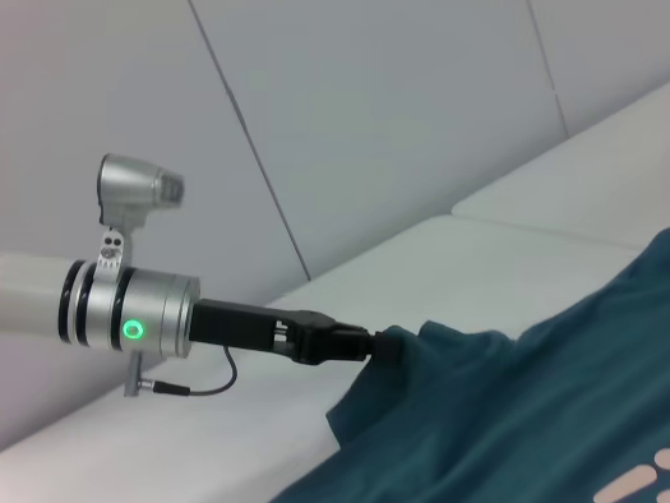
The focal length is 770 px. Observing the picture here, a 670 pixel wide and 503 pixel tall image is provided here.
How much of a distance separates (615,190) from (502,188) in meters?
0.161

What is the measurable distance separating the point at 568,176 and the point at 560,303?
0.287 meters

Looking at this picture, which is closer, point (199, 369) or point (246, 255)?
point (199, 369)

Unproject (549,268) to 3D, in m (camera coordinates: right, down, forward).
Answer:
(0.181, 0.014, 0.660)

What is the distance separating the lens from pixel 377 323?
0.692m

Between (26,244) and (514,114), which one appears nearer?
(26,244)

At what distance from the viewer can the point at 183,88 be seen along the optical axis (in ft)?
2.566

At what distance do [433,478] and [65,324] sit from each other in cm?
23.9

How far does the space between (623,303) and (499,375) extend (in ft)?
0.328

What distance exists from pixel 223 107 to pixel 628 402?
20.11 inches

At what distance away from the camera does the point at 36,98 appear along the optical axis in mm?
726

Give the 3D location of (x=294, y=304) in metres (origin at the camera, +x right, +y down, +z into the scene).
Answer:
(-0.043, 0.056, 0.817)

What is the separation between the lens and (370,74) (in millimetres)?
862

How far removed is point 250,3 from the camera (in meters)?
0.791

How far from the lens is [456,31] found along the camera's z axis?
89.2cm

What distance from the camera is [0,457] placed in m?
0.746

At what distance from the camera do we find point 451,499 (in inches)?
16.82

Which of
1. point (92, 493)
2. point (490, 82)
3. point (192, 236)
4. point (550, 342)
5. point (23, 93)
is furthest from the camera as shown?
point (490, 82)

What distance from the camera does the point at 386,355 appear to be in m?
0.538

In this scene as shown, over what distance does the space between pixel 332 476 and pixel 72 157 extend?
435 millimetres

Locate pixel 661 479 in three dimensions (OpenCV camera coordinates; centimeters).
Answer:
(16.3, 11.3, 39.5)

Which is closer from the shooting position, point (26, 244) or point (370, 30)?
point (26, 244)

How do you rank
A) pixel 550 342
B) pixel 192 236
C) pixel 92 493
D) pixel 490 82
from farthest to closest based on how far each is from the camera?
pixel 490 82 > pixel 192 236 > pixel 92 493 > pixel 550 342
